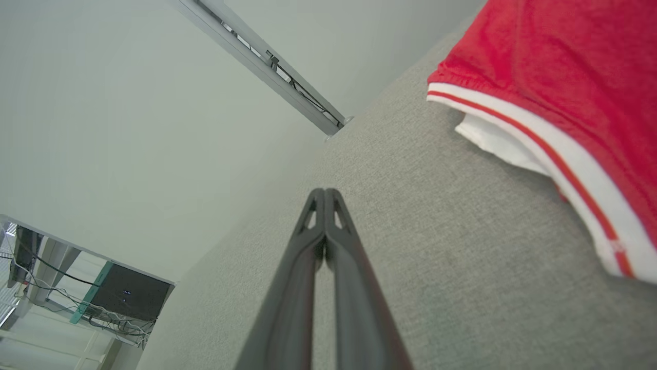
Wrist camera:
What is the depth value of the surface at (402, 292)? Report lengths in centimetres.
15.9 centimetres.
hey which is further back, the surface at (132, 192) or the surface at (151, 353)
The surface at (132, 192).
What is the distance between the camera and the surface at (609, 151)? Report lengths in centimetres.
9.4 centimetres.
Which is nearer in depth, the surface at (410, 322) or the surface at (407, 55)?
The surface at (410, 322).
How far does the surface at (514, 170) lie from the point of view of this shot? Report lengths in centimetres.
14.9 centimetres.
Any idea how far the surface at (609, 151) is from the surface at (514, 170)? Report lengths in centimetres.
5.5 centimetres.
